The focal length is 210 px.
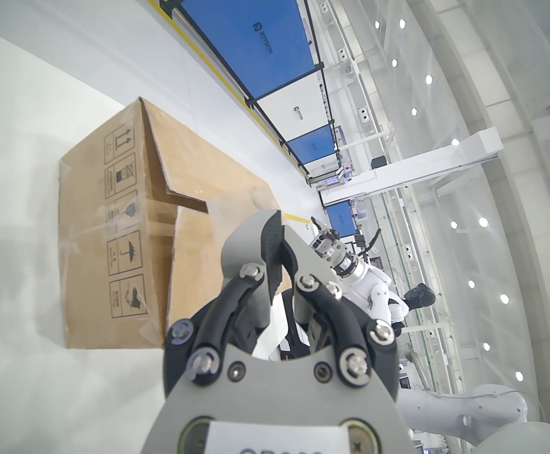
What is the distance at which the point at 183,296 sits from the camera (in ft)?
0.562

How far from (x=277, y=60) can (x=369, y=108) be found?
4.292 m

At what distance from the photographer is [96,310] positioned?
0.188 metres

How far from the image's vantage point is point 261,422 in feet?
0.160

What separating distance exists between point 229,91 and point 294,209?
223.3cm

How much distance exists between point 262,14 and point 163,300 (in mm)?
2744

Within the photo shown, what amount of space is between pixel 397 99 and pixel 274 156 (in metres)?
4.553

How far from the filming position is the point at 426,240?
5989 mm

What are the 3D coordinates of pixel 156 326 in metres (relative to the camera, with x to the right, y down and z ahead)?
(-0.099, 0.079, 0.158)

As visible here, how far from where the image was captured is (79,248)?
0.208m

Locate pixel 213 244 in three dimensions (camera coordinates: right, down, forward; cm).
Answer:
(-7.0, 1.9, 21.4)

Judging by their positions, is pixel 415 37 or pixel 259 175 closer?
pixel 259 175

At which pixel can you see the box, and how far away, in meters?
(129, 223), 0.181 meters

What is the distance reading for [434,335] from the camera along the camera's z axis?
5924 millimetres

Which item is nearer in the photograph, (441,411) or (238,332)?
(238,332)

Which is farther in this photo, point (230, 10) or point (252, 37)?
point (252, 37)

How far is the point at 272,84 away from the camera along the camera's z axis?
2.780 meters

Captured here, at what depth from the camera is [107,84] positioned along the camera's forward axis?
102.6cm
